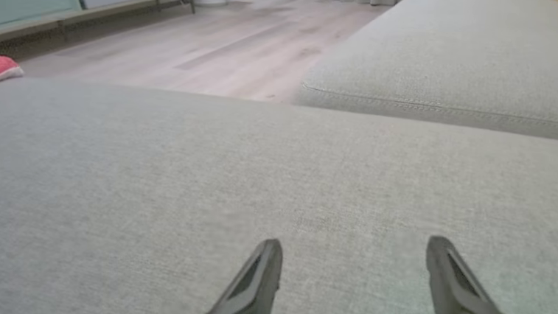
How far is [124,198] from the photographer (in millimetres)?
200

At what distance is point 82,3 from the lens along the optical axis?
229.0 cm

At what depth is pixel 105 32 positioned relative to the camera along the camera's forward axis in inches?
101.24

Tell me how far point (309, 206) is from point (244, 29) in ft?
8.233

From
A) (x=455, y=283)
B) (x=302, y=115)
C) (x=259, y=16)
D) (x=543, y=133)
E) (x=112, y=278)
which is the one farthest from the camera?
(x=259, y=16)

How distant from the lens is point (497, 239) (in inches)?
5.75

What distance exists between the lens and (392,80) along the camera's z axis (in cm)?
47.9

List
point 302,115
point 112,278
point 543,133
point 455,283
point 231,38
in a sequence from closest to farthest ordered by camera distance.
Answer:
point 455,283 → point 112,278 → point 302,115 → point 543,133 → point 231,38

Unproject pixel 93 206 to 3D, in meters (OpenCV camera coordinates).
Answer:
(-0.090, 0.025, 0.196)

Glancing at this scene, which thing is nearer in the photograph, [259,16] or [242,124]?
[242,124]

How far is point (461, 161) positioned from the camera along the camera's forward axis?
0.693ft

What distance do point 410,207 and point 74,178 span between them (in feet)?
0.601

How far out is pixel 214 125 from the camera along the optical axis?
0.279 meters

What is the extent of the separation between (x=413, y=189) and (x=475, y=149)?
72 millimetres

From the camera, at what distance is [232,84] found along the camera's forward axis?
1.609 metres

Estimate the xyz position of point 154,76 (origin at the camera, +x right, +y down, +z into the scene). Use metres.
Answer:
(-0.517, -0.331, 1.750)

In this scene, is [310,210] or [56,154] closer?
[310,210]

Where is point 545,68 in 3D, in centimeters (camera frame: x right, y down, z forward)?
(34.9, -12.1, 44.8)

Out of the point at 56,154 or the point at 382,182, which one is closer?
the point at 382,182

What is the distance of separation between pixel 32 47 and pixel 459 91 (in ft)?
8.002

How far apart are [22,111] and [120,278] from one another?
0.243 m

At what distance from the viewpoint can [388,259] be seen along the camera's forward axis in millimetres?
141

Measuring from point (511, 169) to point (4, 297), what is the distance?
0.839ft
